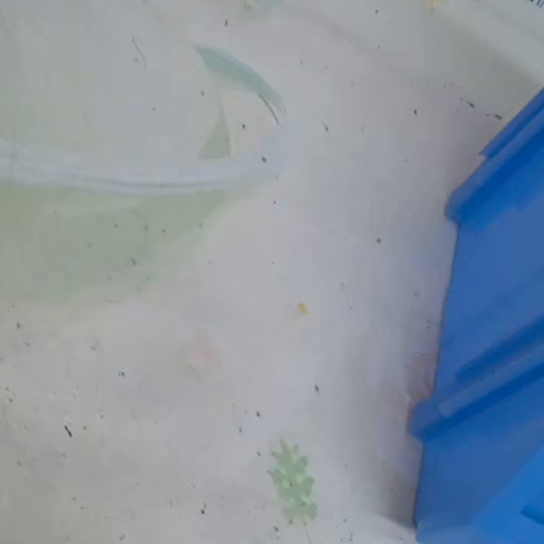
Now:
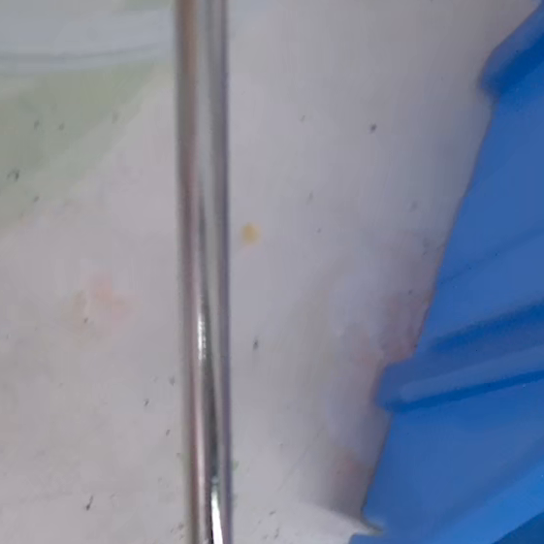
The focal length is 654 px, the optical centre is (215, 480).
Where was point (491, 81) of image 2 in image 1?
[455, 212]
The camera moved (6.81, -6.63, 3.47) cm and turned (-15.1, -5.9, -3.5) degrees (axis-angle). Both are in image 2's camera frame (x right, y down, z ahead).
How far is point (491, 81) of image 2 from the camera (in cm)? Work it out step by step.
Same point in image 1: (455, 212)
Lens distortion: small, but non-square pixels can throw off triangulation
Depth ≈ 26.7 cm
